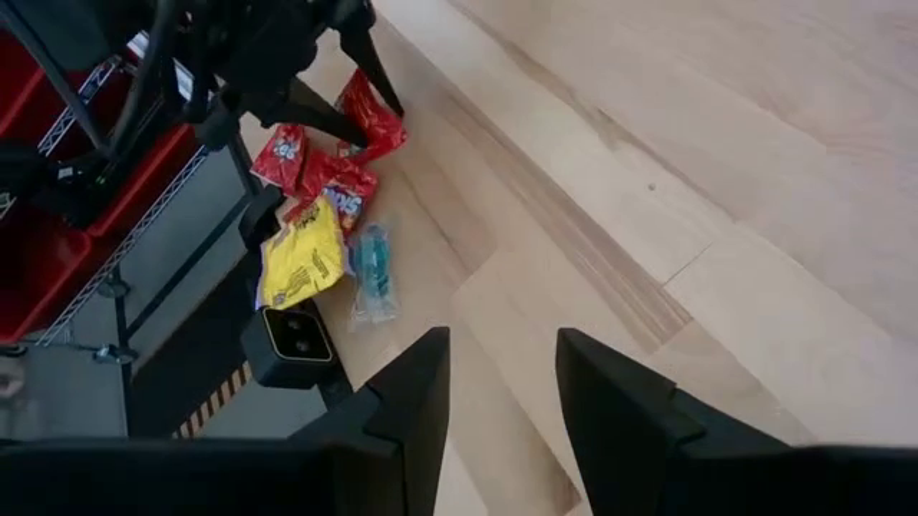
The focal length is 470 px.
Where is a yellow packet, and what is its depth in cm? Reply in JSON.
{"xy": [304, 252], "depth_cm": 33.3}
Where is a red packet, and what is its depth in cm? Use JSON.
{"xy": [359, 105], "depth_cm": 35.6}
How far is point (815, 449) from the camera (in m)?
0.039
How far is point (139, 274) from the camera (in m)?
2.180
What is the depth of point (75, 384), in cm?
218.7
